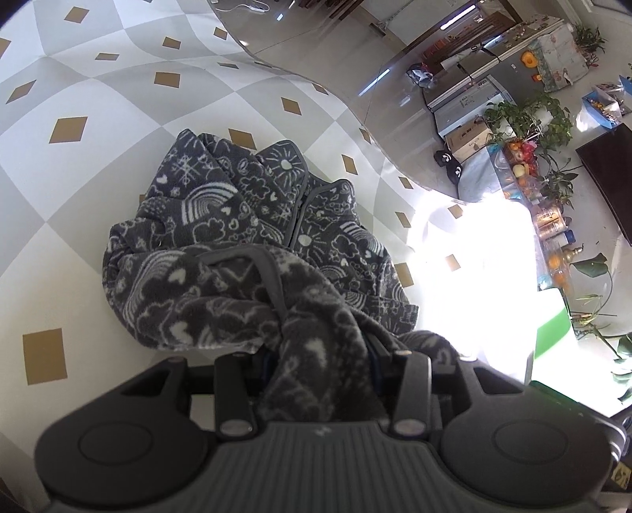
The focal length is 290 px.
**distance camera the checked tablecloth at (99,99)
Answer in inches.**
Approximately 9.7 in

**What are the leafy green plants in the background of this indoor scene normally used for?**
They are normally used to decorate a room.

**Hey, which is nearer the camera, the dark grey fleece jacket at (245,221) or the surface at (523,211)?**
The dark grey fleece jacket at (245,221)

**How far is the checked tablecloth at (99,99) located from the dark grey fleece jacket at (245,221)? Answer in inches.**
Approximately 10.7 in

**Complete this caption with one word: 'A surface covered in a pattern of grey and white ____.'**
Diamonds

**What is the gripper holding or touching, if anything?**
A dark patterned fleece garment

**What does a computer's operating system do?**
It manages the computer's hardware and lets other programs run.

**how far away is the surface at (93,193) from the surface at (523,211)
Answer in inches.**
Approximately 34.0 in

